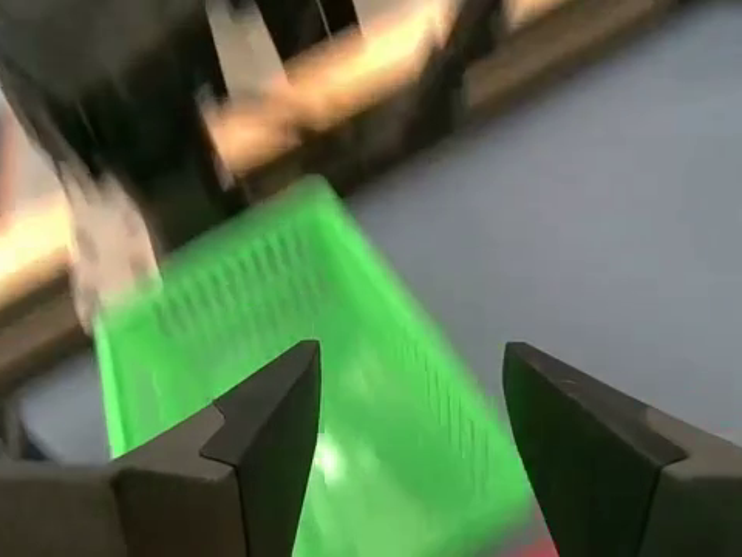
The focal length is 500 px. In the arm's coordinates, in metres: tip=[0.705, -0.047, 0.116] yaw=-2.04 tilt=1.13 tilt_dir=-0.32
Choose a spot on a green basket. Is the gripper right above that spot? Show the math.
Green basket: at (418, 488)
Going straight down, the gripper lands at: (482, 524)
Offset right in the image ~ -0.022 m
Offset up in the image ~ 0.016 m
Image right, in the arm's axes = (cos(yaw), sin(yaw)) = (cos(-2.04), sin(-2.04)) = (-0.452, -0.892)
Image up, in the arm's axes = (-sin(yaw), cos(yaw)) = (0.892, -0.452)
Move = offset right * image right + offset up * image up = -0.022 * (-0.452, -0.892) + 0.016 * (0.892, -0.452) = (0.024, 0.012) m
Target = tip + move = (0.705, -0.047) + (0.024, 0.012) = (0.729, -0.035) m
Distance to move = sqrt(0.024**2 + 0.012**2) = 0.027 m
Lined up (within 0.02 m)? 0.027 >= 0.02, so no
